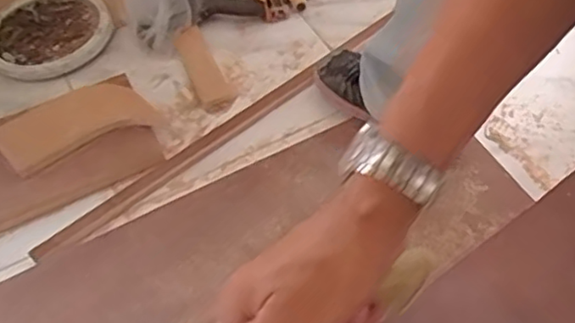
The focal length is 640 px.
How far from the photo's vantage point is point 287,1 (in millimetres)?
1202

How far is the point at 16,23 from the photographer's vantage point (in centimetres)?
118.1

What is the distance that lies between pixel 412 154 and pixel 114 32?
92.3 centimetres

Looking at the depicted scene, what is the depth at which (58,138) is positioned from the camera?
1.027 meters

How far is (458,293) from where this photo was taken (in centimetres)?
45.4

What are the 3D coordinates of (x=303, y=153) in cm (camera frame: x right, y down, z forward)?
(3.0, -1.3, 100.1)

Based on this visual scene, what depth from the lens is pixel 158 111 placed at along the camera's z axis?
3.504ft

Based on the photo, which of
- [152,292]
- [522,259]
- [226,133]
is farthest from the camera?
[226,133]

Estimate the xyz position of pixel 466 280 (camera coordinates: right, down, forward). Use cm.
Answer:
(13.3, 8.8, 45.9)

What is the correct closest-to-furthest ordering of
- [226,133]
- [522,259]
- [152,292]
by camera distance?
1. [522,259]
2. [152,292]
3. [226,133]

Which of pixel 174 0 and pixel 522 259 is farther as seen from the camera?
pixel 174 0

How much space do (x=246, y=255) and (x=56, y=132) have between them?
14.45 inches

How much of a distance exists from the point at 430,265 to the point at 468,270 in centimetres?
5.1

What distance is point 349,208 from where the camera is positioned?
1.151 feet

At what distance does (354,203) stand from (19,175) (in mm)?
767

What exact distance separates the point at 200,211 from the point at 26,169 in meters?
0.264

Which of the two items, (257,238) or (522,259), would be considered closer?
(522,259)

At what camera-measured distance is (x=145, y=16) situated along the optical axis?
1.133m

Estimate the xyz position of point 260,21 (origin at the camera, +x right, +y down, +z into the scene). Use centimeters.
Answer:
(-4.3, -25.5, 117.1)

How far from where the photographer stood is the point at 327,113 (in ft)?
3.397

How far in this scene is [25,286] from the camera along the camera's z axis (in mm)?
890

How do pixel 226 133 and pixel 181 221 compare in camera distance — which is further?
pixel 226 133

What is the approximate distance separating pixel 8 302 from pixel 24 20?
52.9cm
